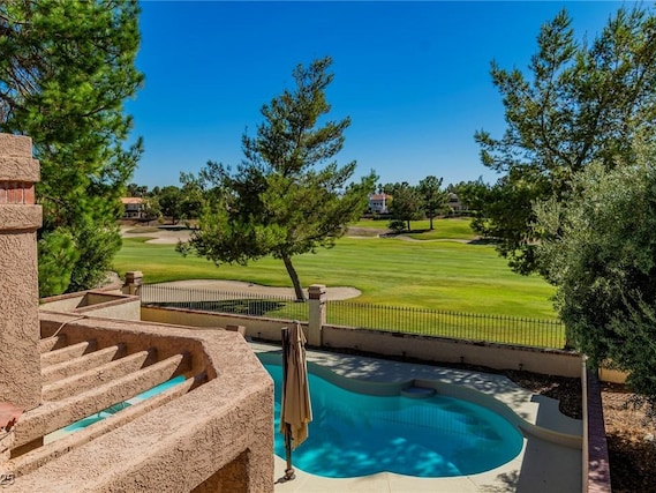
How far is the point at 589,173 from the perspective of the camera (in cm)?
969

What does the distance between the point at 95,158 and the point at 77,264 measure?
858 centimetres

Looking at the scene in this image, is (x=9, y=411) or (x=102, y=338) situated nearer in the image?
(x=9, y=411)

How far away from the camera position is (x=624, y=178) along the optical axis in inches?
314

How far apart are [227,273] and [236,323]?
1860 centimetres

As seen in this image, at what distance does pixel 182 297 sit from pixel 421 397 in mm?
16808

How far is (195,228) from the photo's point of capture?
77.6 feet

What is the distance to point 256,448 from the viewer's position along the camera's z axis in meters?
4.28

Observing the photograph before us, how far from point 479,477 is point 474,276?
26868 mm

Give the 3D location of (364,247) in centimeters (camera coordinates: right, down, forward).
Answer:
(468, 15, 6005)

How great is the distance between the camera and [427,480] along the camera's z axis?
9.02 metres

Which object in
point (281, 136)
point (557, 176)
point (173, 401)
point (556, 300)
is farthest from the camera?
point (281, 136)

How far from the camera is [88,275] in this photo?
2186 cm

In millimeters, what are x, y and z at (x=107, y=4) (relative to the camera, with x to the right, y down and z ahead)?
(-6501, -7144, 13716)

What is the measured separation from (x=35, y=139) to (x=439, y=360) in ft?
45.1

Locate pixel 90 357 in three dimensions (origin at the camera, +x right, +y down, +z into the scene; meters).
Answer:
(-2.66, 1.24, 5.19)

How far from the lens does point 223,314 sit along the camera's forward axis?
729 inches

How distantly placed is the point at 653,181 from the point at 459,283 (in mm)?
24494

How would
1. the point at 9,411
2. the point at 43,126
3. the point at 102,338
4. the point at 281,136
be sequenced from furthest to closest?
the point at 281,136 > the point at 43,126 > the point at 102,338 > the point at 9,411

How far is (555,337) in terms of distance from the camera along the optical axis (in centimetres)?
1731

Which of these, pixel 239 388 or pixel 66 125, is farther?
pixel 66 125

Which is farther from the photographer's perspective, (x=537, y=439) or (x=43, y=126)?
(x=43, y=126)

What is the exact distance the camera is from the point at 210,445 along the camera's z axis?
361cm
